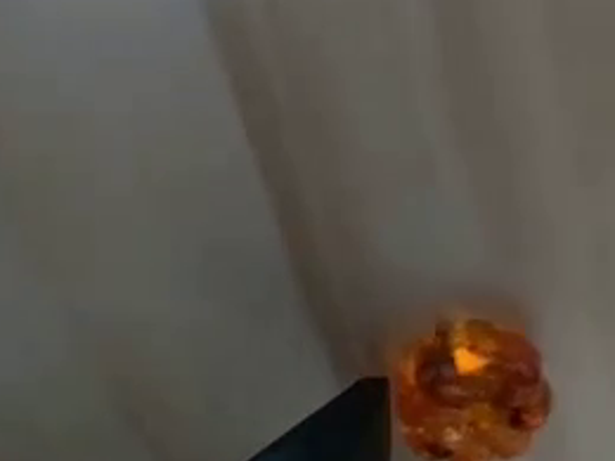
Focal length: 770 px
### Please report the distance between the lens and the orange trinket located at [471, 395].
a: 1 centimeter
b: 5 centimeters
c: 2 centimeters
d: 11 centimeters
d

### If I'm looking through this camera, how far away is pixel [287, 211]?
a: 11 centimeters
b: 5 centimeters
a

### How far into the scene is pixel [566, 353], counting from the camera?
a: 4 centimeters
b: 12 centimeters
c: 7 centimeters
b

### Kindly provide the distance between pixel [15, 138] and the orange trinket located at [471, 395].
a: 26 centimeters
b: 49 centimeters
c: 7 centimeters
d: 13 centimeters
c

### Estimate depth: pixel [185, 362].
a: 12 centimeters
b: 23 centimeters
a

### How far off is pixel [150, 178] from whoever took this picture?
a: 11 centimeters
b: 6 centimeters
c: 2 centimeters
d: 3 centimeters
a

